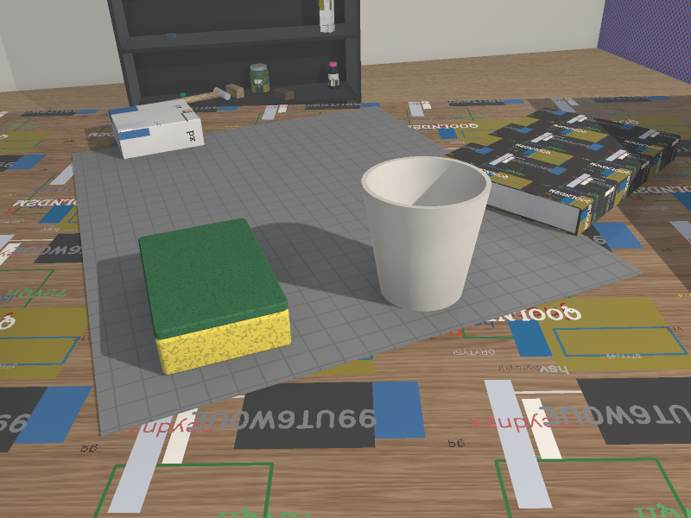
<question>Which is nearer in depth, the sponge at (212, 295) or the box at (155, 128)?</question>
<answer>The sponge sits closer.</answer>
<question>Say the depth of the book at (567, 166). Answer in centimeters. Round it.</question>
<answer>Estimated at 51 cm.</answer>
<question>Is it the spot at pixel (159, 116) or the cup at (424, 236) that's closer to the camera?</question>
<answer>The cup at (424, 236) is closer to the camera.</answer>
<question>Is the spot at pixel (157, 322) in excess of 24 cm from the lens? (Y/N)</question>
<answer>Y</answer>
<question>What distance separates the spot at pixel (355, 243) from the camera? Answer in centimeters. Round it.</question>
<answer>45 cm, roughly.</answer>
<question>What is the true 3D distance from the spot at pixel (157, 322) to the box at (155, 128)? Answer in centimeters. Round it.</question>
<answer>34 cm or so.</answer>
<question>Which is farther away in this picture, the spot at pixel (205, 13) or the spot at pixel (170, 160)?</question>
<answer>The spot at pixel (205, 13), it's more distant.</answer>
